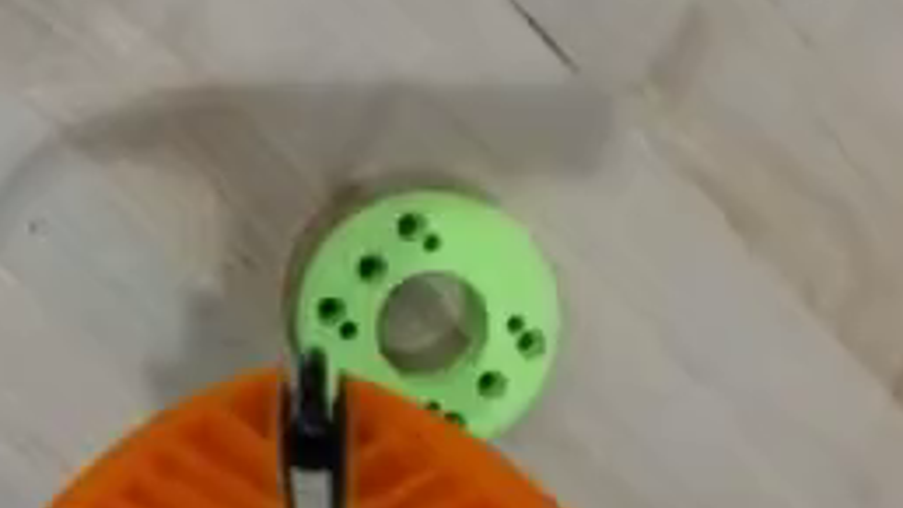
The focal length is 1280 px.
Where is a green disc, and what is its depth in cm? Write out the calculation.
Position in the image: (425, 317)
Endpoints: (320, 247), (554, 350)
Size in the image = √((554 - 320)² + (350 - 247)²) = 256 px
Physical size ≈ 8.7 cm
Depth = focal length · physical size / size in the image = 1280 · 8.7 / 256 = 43.5 cm
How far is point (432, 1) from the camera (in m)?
0.430
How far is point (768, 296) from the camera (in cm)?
45.8
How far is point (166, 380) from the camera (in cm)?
44.2
